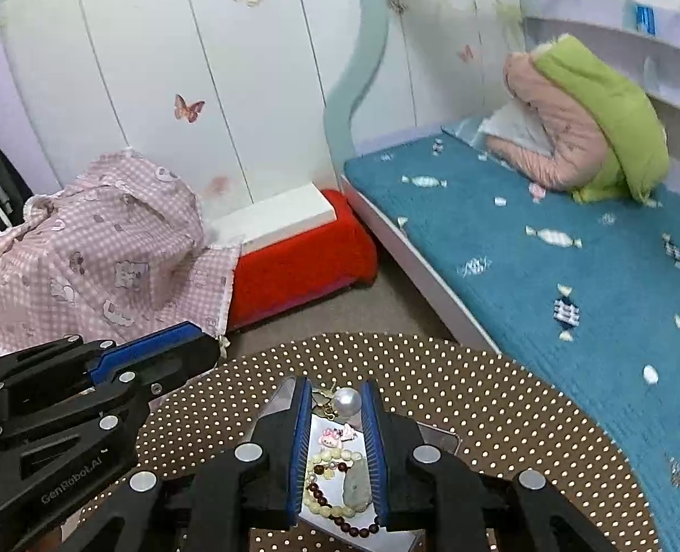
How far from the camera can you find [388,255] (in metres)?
1.56

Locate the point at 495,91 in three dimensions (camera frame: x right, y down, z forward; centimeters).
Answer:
(77.7, -94.4, 144.4)

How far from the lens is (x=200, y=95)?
1.12m

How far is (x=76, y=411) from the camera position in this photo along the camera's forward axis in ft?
0.27

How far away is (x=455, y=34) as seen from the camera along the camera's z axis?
1237 millimetres

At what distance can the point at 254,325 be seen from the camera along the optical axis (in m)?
1.43

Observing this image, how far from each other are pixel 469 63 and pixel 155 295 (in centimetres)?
163.0

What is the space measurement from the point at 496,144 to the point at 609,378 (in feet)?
3.27

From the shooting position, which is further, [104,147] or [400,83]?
[400,83]

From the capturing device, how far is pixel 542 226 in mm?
893

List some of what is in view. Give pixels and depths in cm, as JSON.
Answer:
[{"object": "pink charm", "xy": [335, 435], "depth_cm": 27.7}, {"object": "shiny tray", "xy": [391, 546], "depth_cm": 15.4}, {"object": "pale green pendant", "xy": [355, 490], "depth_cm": 22.7}]

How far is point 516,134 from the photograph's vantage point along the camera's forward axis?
110.7 cm

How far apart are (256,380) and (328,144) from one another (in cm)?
124.5

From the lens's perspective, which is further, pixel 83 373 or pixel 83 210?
pixel 83 210

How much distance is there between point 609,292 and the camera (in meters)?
0.66

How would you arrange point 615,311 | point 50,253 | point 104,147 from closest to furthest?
point 50,253
point 615,311
point 104,147

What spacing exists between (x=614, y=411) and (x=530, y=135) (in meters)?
0.99

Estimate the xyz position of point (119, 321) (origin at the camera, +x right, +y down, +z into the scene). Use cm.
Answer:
(-52.2, 9.9, 69.8)
